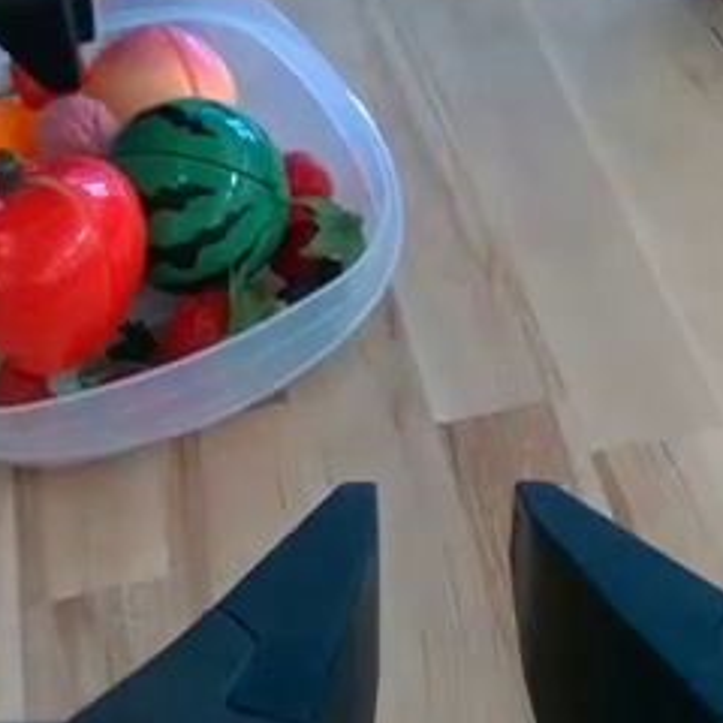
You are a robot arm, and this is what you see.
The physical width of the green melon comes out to 4.3cm.
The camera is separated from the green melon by 28.6cm.
